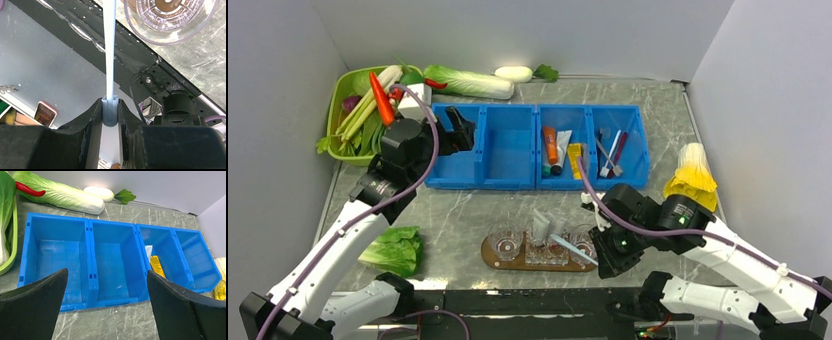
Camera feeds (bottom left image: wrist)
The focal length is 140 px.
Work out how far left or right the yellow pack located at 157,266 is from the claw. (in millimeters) Right 174 millimeters.
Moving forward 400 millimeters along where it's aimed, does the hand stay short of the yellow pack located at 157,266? Nope.
